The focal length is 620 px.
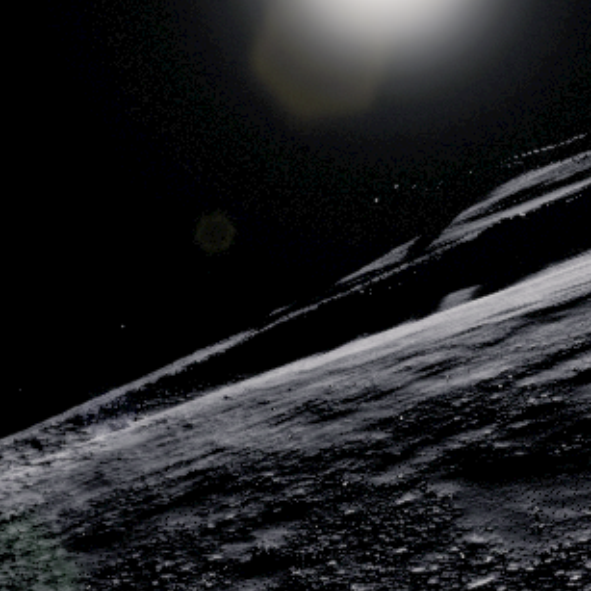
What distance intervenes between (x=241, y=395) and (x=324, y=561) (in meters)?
11.2

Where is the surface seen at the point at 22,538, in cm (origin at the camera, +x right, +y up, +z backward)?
(-503, -450, -1042)

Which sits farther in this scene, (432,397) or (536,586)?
(432,397)

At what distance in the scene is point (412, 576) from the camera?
194 inches

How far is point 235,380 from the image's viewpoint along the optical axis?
24.1 metres

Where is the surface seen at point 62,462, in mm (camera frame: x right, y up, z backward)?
(-7027, -5098, -17345)

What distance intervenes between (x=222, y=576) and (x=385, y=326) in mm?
18383

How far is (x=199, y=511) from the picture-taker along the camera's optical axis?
26.5ft

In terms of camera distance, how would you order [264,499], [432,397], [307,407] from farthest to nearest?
1. [307,407]
2. [432,397]
3. [264,499]

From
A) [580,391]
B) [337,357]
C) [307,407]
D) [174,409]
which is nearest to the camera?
[580,391]

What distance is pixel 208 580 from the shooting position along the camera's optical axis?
19.9 ft

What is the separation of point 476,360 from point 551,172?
6082 cm

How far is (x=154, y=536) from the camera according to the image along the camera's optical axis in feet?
25.6

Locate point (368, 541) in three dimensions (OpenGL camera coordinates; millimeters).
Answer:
(591, -2218, -5681)

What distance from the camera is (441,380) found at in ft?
31.3

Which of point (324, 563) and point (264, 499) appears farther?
point (264, 499)

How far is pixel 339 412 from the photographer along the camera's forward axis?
1002cm

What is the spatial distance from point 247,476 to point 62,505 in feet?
17.4

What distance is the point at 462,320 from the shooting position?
14302mm

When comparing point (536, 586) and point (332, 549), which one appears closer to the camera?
point (536, 586)

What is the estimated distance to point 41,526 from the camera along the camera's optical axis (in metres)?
10.7

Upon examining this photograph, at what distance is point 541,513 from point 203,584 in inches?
123

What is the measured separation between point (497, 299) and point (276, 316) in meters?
31.0
